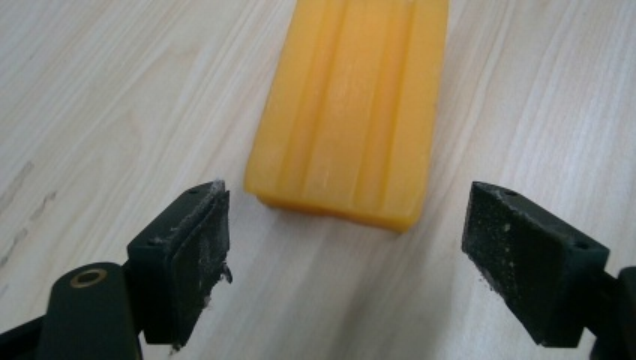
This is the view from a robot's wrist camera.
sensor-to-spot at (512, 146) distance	15.2 cm
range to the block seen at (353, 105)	13.2 cm
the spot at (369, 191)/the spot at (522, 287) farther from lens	the spot at (369, 191)
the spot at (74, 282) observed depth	6.1 cm
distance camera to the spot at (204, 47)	19.4 cm
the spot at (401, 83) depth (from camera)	13.3 cm
